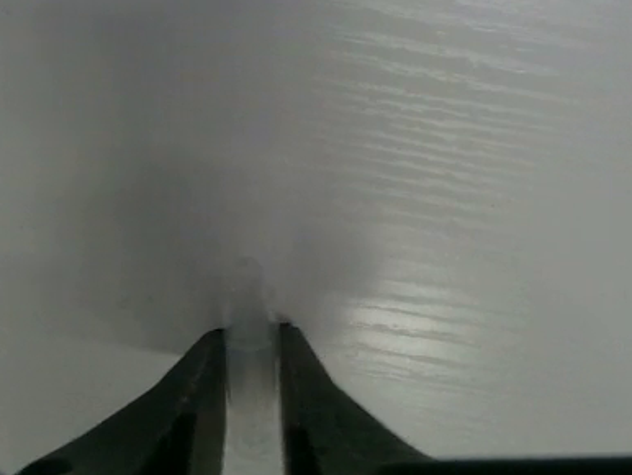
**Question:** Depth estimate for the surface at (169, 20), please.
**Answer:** Roughly 11.8 cm from the viewpoint.

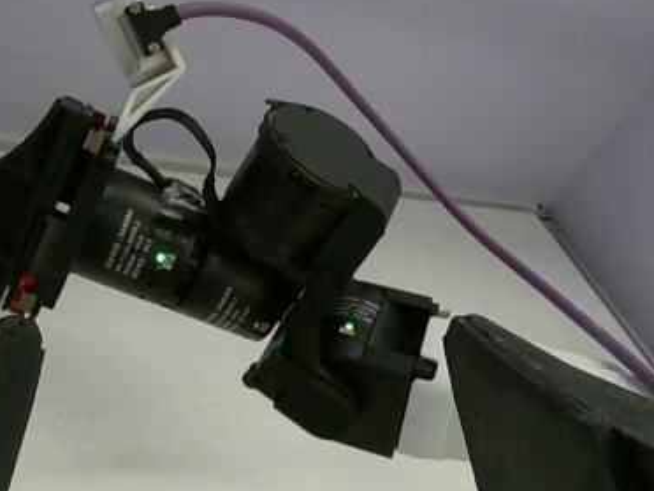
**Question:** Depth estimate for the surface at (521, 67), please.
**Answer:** Roughly 92.4 cm from the viewpoint.

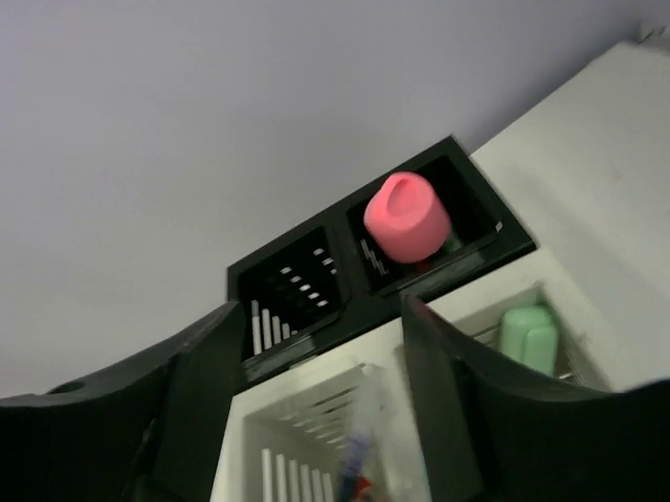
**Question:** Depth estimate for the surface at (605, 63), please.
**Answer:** Roughly 42.2 cm from the viewpoint.

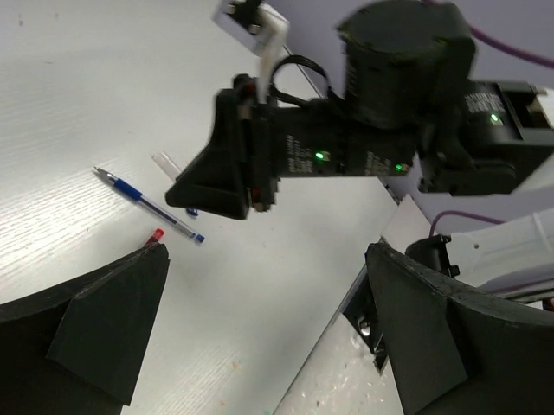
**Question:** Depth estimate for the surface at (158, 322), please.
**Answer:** Roughly 32.9 cm from the viewpoint.

